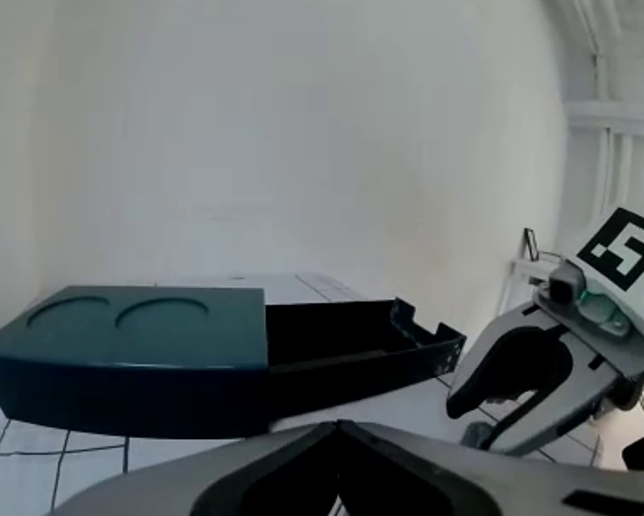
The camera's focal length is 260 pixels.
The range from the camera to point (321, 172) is 59 cm.
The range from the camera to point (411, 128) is 70 cm.
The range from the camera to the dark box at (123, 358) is 13 cm.
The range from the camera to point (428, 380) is 24 cm.
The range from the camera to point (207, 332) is 18 cm.
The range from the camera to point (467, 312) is 110 cm.
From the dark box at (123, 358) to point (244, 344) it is 8 cm.
